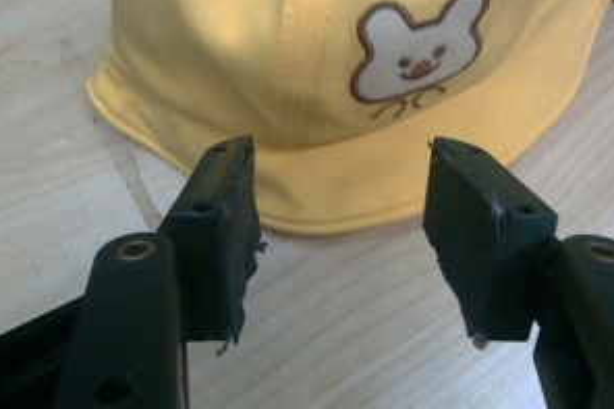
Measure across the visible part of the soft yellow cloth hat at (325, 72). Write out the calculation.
Physical size ≈ 22.6 cm
Edges: (96, 72), (581, 72)
Apparent size = 581 − 96 = 485 px
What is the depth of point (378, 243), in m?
0.19
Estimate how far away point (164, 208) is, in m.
0.20
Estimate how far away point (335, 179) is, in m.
0.18
